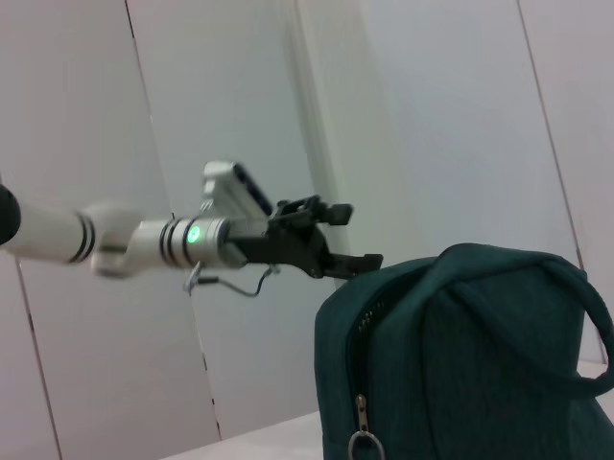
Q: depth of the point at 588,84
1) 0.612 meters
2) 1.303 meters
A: 1) 0.612 meters
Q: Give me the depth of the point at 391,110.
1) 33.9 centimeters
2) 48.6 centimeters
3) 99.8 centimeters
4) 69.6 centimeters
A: 3) 99.8 centimeters
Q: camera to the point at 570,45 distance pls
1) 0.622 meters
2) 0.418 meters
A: 1) 0.622 meters
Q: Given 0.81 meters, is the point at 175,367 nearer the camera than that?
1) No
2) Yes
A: 1) No
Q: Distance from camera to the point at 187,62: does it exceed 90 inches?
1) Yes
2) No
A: 2) No
